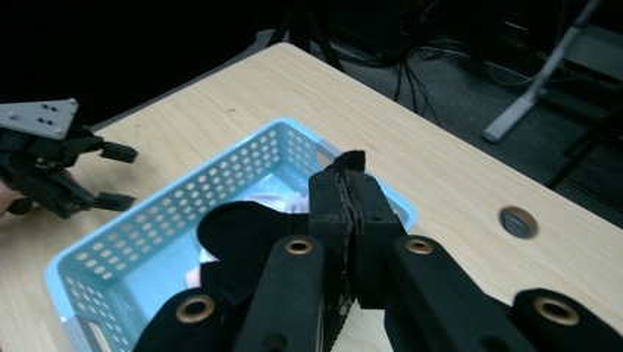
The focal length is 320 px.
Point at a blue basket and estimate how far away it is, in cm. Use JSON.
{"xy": [115, 275], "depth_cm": 34.5}
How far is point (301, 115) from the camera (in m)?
0.53
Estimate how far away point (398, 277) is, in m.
0.07
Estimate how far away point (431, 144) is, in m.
0.49
